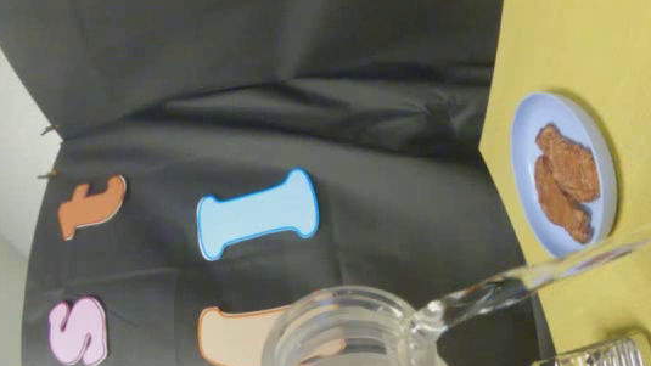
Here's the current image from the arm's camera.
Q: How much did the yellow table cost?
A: The photo can't show what the yellow table cost.
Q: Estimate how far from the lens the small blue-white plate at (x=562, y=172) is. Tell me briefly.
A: About 0.361 m from the camera.
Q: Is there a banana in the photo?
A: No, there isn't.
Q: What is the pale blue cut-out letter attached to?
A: The black cloth
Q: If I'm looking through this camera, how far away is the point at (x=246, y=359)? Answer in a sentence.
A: That's 0.629 m.
